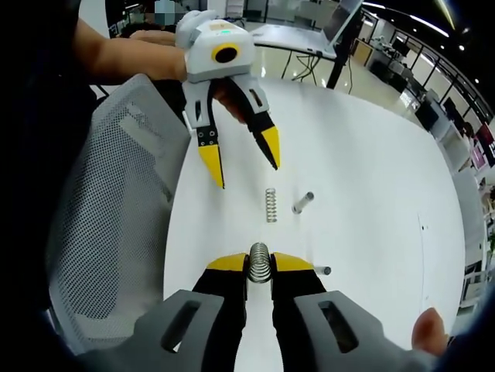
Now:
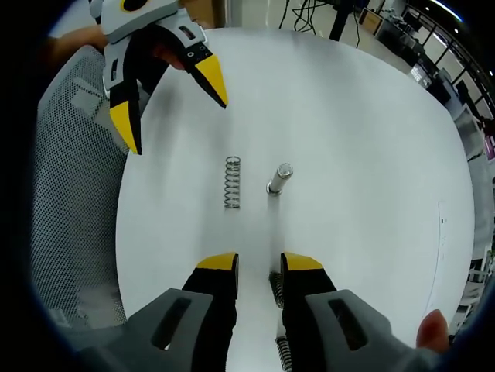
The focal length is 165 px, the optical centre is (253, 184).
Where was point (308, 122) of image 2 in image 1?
[317, 164]
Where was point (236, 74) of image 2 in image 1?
hidden
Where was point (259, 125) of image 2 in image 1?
[285, 166]
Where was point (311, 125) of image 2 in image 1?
[318, 166]
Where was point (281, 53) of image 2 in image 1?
[294, 105]
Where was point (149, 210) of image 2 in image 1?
[206, 223]
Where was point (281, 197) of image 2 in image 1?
[302, 215]
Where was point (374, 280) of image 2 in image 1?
[369, 271]
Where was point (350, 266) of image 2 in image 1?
[350, 260]
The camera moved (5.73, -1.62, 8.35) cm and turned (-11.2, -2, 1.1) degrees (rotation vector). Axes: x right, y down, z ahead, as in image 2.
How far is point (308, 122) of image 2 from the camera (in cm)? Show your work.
In image 1: (317, 164)
Lens distortion: too large to triangulate
Depth by eye ≈ 19.4 cm
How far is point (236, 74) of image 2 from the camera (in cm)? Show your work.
In image 1: hidden, so can't triangulate
Depth by eye ≈ 21.7 cm
